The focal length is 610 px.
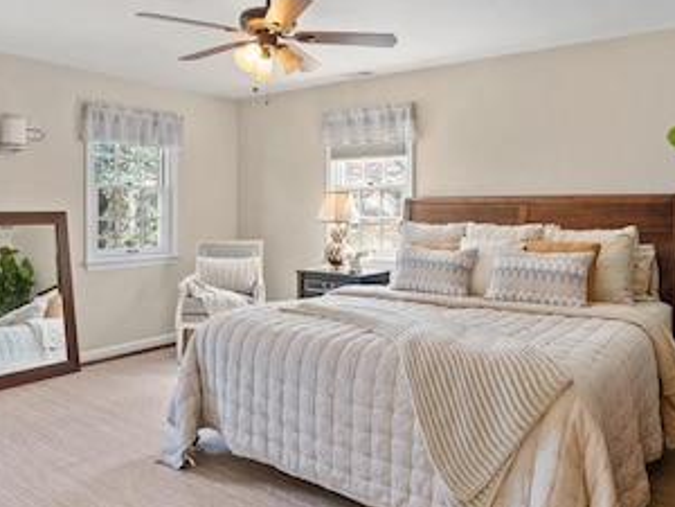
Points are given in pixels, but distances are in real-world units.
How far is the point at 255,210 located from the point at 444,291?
2952 millimetres

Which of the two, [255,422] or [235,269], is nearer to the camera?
[255,422]

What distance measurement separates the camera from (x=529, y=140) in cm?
451

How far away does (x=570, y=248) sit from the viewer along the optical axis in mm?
3666

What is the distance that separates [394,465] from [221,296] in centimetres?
289

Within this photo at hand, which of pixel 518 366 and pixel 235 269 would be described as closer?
pixel 518 366

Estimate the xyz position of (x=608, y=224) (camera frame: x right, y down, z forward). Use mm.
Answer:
(1807, -207, 4079)

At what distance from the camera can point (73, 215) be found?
16.5ft

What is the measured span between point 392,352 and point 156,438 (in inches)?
67.3

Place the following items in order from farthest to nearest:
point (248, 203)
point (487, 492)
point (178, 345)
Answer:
1. point (248, 203)
2. point (178, 345)
3. point (487, 492)

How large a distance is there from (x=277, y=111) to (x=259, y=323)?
350cm

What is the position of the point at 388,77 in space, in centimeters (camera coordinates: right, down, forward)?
(44, -155, 526)

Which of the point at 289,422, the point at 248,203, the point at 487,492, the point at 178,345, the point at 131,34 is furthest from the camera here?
the point at 248,203

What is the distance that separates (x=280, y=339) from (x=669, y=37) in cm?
320

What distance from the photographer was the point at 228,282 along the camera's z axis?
5.38 m

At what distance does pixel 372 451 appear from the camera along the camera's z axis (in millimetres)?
2522

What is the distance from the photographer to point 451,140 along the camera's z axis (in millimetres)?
4911

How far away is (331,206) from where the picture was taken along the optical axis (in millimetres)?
5160

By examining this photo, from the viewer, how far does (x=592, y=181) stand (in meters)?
4.24

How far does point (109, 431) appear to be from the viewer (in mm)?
3619

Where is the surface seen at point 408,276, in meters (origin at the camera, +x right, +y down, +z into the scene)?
(0.47, 0.13, 4.05)

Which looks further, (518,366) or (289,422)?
(289,422)

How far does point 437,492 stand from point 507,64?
337 centimetres
